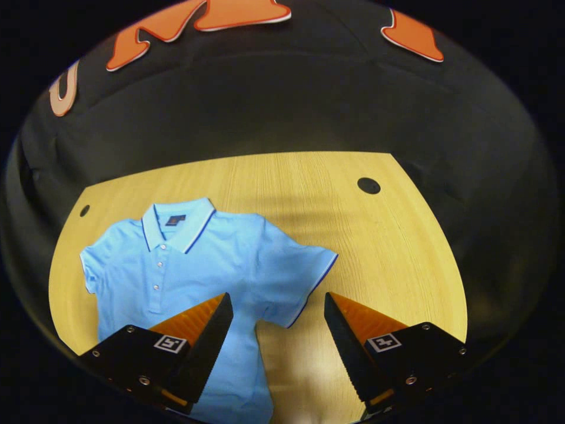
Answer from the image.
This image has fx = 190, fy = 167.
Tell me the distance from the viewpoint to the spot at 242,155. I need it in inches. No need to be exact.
17 in
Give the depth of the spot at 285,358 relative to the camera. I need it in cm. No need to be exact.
17 cm
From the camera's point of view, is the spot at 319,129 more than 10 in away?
yes
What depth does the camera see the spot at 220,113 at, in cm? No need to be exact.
32 cm
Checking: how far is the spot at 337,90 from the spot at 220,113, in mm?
232 mm
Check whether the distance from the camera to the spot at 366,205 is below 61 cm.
yes
